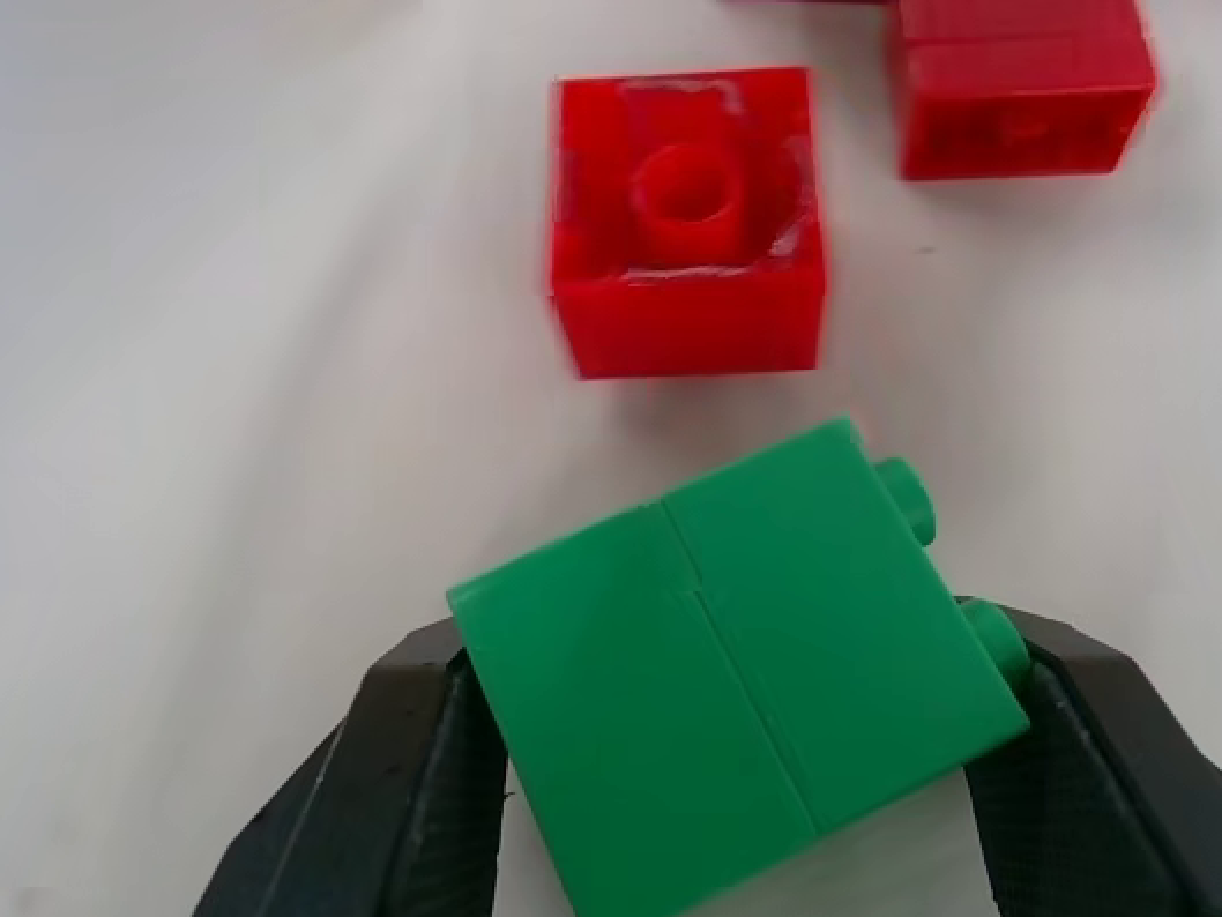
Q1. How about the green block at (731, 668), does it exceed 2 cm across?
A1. Yes

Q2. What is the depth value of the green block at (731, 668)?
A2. 7.9 cm

